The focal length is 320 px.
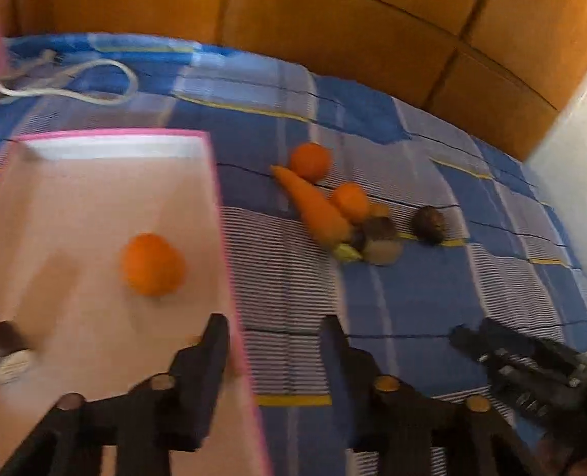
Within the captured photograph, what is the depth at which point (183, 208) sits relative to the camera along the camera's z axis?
238mm

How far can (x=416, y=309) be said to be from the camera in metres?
0.251

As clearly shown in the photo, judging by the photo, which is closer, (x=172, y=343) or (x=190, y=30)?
(x=172, y=343)

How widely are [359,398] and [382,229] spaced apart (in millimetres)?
196

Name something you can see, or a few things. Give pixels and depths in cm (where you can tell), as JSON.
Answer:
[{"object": "white cord", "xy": [68, 94]}, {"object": "tray", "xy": [198, 225], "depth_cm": 23.2}]

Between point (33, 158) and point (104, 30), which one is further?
point (104, 30)

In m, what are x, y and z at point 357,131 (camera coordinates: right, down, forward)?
(0.086, -0.141, 0.394)

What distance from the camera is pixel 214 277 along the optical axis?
21.0 cm

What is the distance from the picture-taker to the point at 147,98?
31.4cm

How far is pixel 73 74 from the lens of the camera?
31.8cm

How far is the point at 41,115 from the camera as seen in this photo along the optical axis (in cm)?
25.6

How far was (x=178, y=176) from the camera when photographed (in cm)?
25.5

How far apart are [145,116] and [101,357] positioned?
25.5 cm

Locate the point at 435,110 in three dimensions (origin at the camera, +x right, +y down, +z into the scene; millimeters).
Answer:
(284, -251, 541)

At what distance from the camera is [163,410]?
0.216ft

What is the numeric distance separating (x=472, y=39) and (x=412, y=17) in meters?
0.130

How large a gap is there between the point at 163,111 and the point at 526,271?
1.653ft

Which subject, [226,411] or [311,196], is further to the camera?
[311,196]
